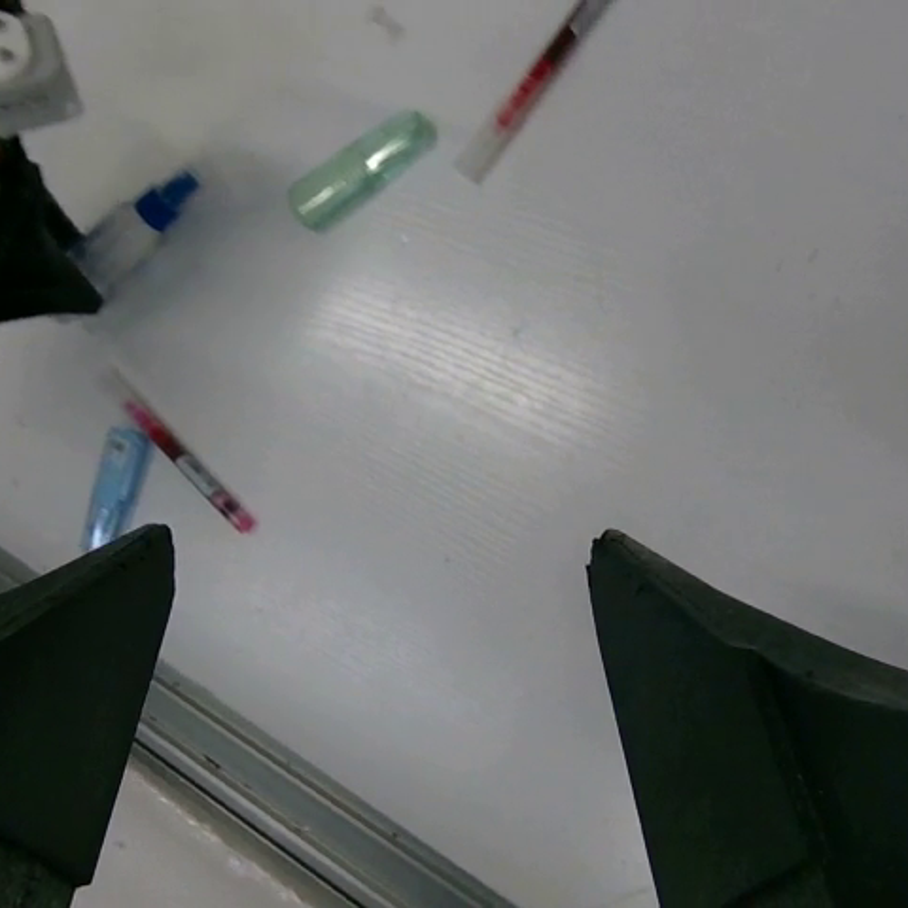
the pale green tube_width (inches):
1.2
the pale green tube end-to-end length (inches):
3.5
